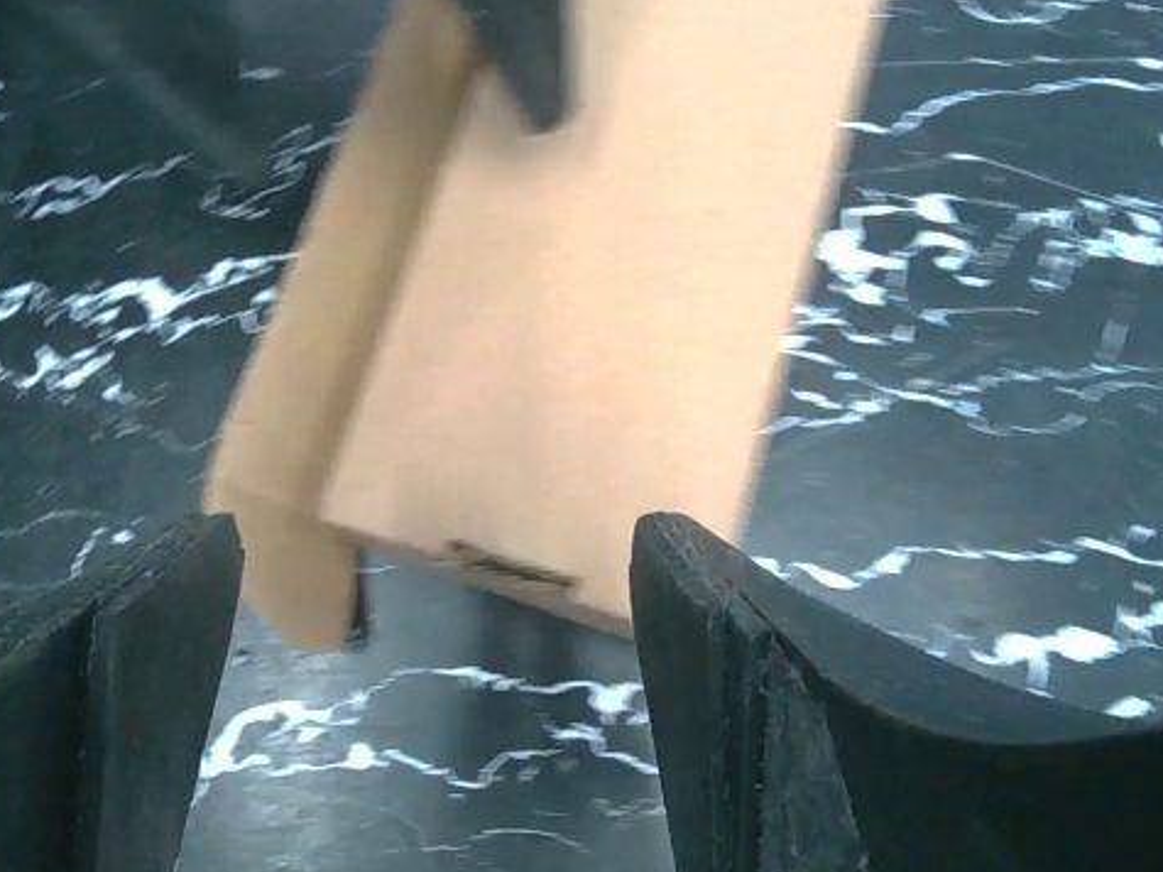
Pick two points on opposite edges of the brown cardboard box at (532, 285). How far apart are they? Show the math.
Physical size ≈ 12.7 cm
Edge pixels: (307, 223), (779, 355)
Apparent size = √((779 − 307)² + (355 − 223)²) = 490 px
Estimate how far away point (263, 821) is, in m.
0.26
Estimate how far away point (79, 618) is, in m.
0.10
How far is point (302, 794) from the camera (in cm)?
25.8
